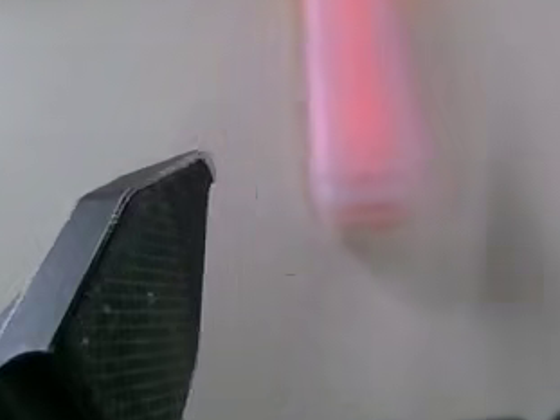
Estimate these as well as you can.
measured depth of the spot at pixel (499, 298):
150 mm
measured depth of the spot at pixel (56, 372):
65 mm
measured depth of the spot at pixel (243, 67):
186 mm
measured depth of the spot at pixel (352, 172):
164 mm
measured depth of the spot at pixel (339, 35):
183 mm
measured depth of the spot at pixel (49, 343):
64 mm
